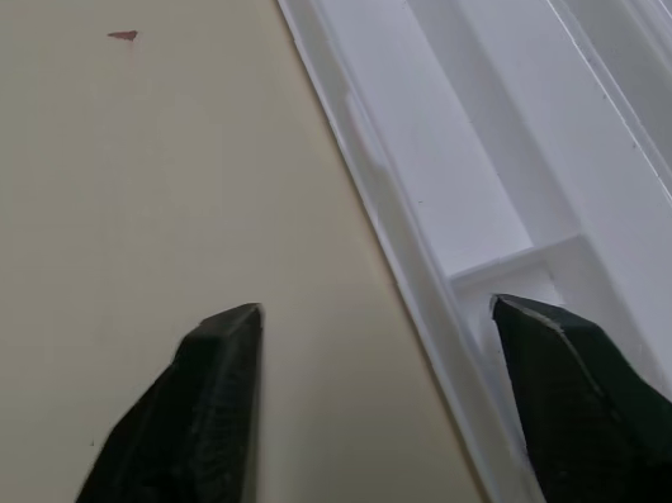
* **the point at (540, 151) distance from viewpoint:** 4.5 inches.
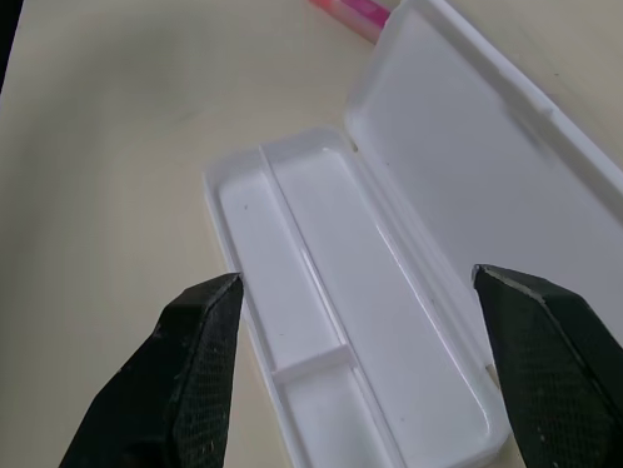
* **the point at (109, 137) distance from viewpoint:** 12.4 inches.
